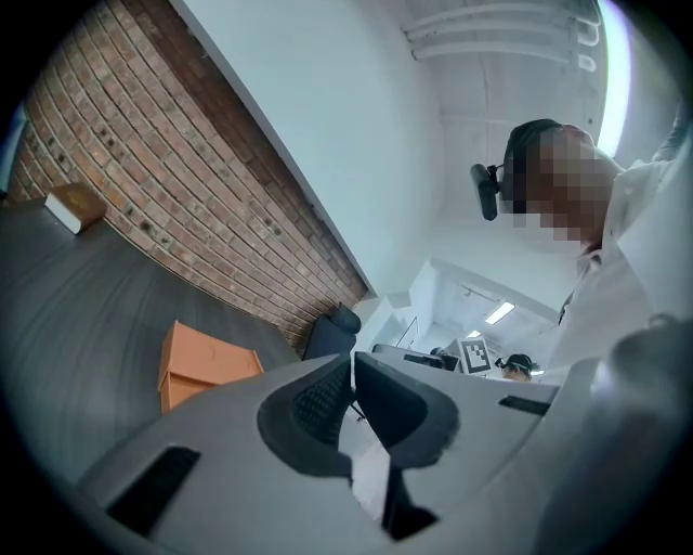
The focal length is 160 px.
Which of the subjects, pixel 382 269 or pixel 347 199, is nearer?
pixel 347 199

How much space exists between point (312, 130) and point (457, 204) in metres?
2.063

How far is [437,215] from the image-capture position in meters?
1.849

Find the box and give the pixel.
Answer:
(199, 366)

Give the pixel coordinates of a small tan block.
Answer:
(75, 206)

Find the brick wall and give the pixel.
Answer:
(195, 195)

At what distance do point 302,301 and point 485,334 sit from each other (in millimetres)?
5400

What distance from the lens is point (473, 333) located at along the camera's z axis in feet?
13.359

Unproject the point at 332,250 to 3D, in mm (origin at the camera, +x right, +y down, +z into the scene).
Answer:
(-88, -154, 1050)

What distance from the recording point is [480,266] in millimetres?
1324

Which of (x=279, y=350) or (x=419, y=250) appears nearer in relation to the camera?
(x=279, y=350)

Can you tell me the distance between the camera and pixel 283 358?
0.667 m

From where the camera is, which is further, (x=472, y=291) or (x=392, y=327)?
(x=472, y=291)

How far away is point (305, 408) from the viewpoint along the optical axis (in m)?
0.064

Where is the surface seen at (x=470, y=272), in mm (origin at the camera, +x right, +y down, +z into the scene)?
(1197, -20, 1356)

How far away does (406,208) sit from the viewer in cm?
125.5

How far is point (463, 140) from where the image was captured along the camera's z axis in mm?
1134

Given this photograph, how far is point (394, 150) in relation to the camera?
88.1cm

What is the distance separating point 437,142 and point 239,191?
69.58 inches

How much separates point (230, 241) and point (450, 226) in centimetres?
208.2
